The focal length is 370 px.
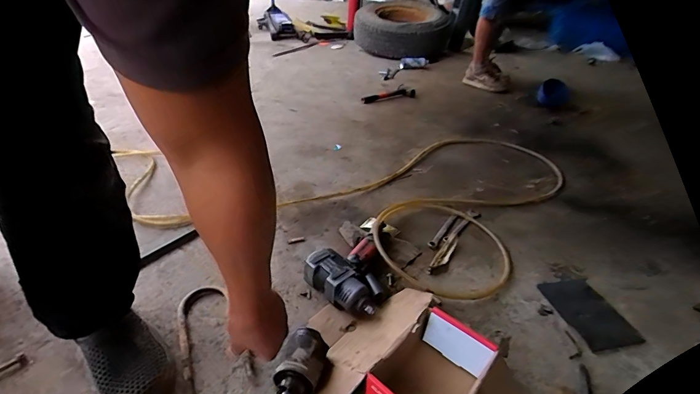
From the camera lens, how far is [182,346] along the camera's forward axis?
661mm

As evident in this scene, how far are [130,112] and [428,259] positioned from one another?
37.34 inches

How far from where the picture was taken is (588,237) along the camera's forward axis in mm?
1027

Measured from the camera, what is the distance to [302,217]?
1.001 metres

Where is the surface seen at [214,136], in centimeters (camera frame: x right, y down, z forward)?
(-10.1, -4.5, 27.5)

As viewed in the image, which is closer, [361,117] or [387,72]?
[361,117]

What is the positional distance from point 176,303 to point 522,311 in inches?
28.55

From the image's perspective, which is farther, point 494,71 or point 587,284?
point 494,71

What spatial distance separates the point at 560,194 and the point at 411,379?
3.258 ft

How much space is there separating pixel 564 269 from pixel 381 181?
56.2cm

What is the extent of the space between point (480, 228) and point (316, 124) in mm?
726

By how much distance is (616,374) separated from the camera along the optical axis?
69.8 centimetres

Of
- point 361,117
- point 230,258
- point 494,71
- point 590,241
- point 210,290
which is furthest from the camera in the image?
point 494,71

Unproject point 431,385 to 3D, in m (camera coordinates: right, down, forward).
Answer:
(0.144, 0.332, 0.654)

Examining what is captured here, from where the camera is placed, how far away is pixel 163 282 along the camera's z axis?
789 millimetres

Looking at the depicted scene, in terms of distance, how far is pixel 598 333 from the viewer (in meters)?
0.774

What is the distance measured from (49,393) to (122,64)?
25.11 inches

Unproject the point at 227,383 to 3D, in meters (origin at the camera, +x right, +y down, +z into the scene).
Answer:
(-0.205, 0.313, 0.620)

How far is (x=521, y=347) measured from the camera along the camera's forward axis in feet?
2.369

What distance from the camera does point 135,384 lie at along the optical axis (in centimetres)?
56.7

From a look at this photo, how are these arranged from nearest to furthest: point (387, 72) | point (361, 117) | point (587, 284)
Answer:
point (587, 284), point (361, 117), point (387, 72)

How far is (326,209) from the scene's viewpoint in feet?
3.491

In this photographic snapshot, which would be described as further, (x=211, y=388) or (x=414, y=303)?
(x=414, y=303)
